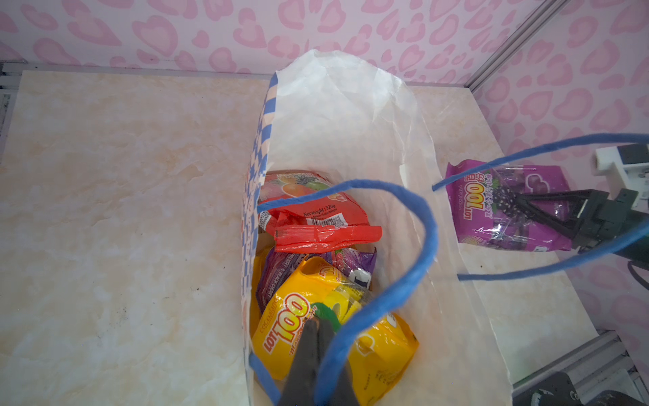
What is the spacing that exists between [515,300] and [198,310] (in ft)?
2.12

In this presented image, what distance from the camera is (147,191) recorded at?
39.0 cm

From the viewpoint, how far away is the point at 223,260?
1.257 ft

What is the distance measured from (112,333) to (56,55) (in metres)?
0.50

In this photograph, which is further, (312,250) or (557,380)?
(557,380)

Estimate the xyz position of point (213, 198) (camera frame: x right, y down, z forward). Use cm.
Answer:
(-18.7, -0.7, 41.4)

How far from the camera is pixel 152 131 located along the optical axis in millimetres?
430

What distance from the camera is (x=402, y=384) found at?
0.23m

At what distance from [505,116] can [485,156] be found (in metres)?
0.18

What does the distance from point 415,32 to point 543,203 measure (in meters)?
0.47

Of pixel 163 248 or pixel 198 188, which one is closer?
pixel 163 248

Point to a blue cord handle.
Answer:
(430, 238)

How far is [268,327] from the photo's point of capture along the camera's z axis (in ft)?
0.79

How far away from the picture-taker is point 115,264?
1.124 ft

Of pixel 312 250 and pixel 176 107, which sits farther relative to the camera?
pixel 176 107

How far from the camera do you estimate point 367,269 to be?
28.6 centimetres

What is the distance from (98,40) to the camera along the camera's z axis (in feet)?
1.40

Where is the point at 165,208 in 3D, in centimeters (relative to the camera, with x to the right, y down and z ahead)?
(-25.8, 0.9, 38.8)
